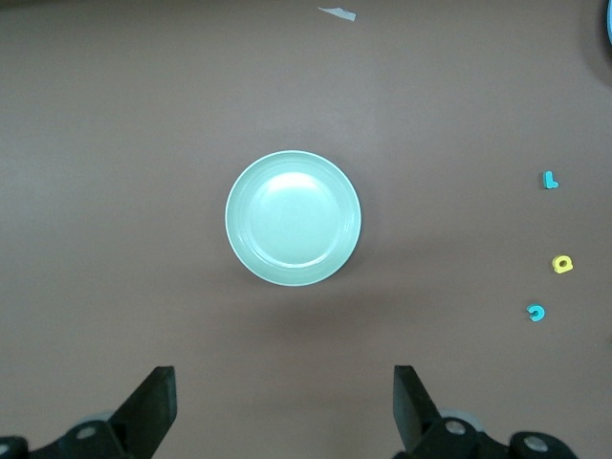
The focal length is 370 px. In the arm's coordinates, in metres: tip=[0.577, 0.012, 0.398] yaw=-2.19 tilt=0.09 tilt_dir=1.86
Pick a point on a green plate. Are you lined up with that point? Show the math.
Green plate: pixel (292, 209)
Spot straight below the gripper: (316, 234)
Offset right in the image ~ -0.036 m
Offset up in the image ~ 0.036 m
Image right, in the arm's axes = (cos(yaw), sin(yaw)) = (cos(-2.19), sin(-2.19)) = (-0.580, -0.814)
Image up, in the arm's axes = (-sin(yaw), cos(yaw)) = (0.814, -0.580)
Move = offset right * image right + offset up * image up = -0.036 * (-0.580, -0.814) + 0.036 * (0.814, -0.580) = (0.050, 0.008) m
Target = tip + move = (0.577, 0.012) + (0.050, 0.008) = (0.627, 0.020) m
Length of the move = sqrt(0.050**2 + 0.008**2) = 0.051 m
Lined up (within 0.02 m)? 0.051 >= 0.02, so no
